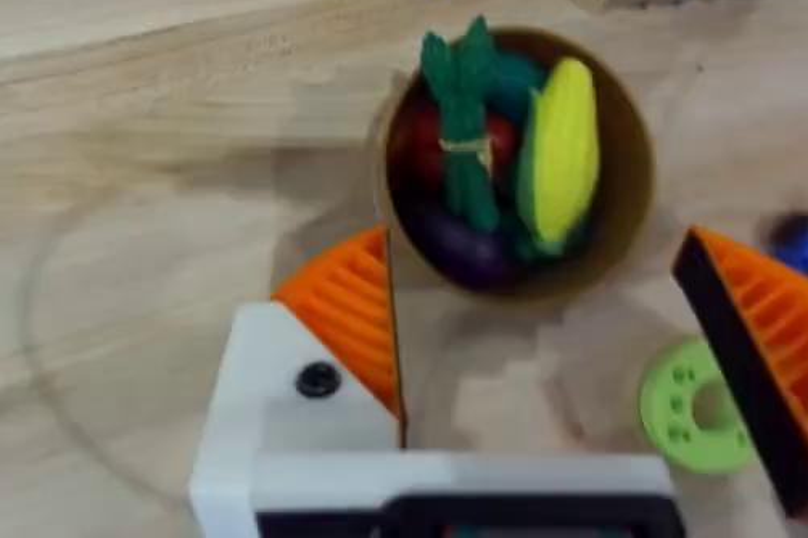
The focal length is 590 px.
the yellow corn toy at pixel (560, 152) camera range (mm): 278
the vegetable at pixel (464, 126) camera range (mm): 306
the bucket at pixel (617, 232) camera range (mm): 314
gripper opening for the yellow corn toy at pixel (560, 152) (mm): 41
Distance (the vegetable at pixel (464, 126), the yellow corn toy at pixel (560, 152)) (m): 0.054
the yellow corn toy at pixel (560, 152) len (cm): 10.4
